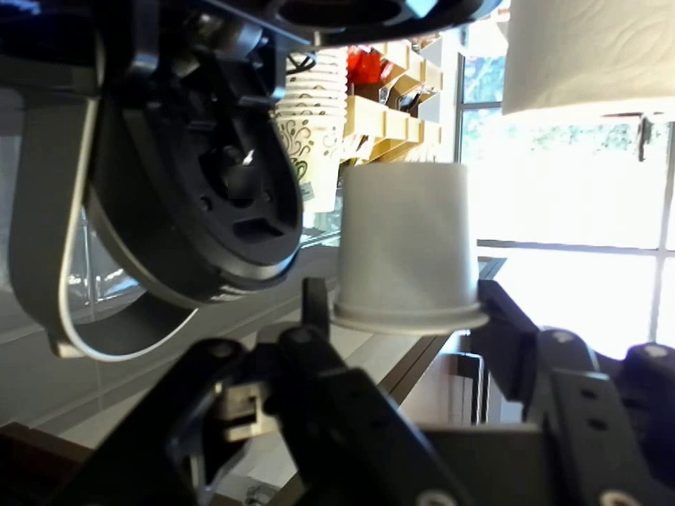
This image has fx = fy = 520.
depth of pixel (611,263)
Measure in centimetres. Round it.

367

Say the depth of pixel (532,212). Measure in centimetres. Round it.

390

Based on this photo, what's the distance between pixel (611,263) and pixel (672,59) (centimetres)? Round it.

384

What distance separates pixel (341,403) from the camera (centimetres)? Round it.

9

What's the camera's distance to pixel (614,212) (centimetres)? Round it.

363

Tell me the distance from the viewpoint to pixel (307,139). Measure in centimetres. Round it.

59

